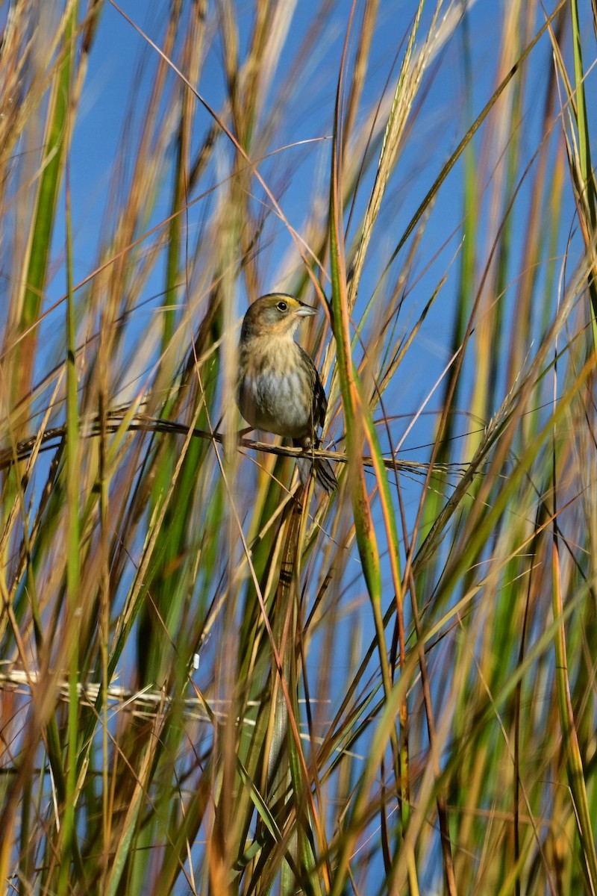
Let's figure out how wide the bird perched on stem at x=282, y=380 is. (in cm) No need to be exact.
around 5 cm
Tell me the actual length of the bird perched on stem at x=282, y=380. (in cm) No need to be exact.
around 11 cm
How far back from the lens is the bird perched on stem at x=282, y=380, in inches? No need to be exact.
around 32 in
